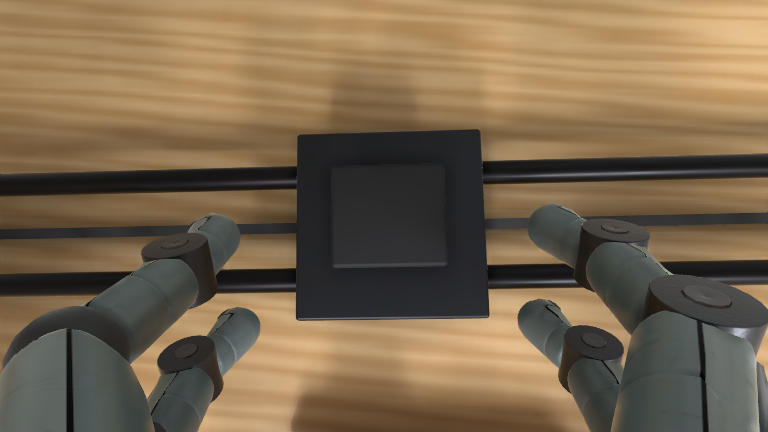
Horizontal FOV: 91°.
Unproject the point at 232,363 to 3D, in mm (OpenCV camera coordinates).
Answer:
(-51, 49, 126)

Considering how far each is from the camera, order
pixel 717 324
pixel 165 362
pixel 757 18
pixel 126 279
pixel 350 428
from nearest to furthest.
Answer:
pixel 717 324 < pixel 126 279 < pixel 165 362 < pixel 350 428 < pixel 757 18

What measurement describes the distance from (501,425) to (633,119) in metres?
0.21

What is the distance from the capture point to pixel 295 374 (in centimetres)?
23.7

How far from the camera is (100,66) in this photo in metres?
0.27

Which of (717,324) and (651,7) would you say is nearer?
(717,324)

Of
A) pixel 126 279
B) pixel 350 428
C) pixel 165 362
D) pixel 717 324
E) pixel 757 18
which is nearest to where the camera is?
pixel 717 324

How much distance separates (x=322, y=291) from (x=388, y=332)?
0.06 m

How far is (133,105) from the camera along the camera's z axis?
0.26 meters

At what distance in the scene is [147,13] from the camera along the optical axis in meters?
0.27

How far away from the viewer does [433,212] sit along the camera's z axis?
162mm

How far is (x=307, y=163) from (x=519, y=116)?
14.4cm

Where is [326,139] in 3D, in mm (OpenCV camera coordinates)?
(-31, -41, 205)

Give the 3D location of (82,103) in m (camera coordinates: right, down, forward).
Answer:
(-0.209, -0.078, 0.263)

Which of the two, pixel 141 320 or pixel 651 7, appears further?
pixel 651 7

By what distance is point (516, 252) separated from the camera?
24.1cm

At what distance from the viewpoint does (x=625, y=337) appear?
0.23 metres

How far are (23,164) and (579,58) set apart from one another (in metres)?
0.38

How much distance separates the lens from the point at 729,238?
237 millimetres

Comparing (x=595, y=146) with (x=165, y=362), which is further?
(x=595, y=146)

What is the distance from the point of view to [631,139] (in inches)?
9.70

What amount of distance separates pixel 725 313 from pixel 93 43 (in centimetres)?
36.1

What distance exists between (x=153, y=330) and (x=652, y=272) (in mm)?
108
